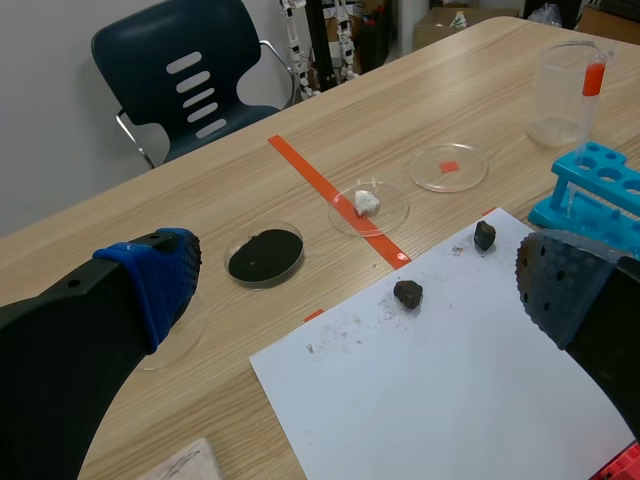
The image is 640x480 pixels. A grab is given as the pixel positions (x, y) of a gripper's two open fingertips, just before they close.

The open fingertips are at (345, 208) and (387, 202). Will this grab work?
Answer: Yes

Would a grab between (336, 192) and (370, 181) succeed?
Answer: No

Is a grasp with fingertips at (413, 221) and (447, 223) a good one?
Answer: No

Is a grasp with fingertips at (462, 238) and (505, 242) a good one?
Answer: Yes

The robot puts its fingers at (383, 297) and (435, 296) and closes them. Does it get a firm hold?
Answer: Yes

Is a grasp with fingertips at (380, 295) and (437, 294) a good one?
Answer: Yes

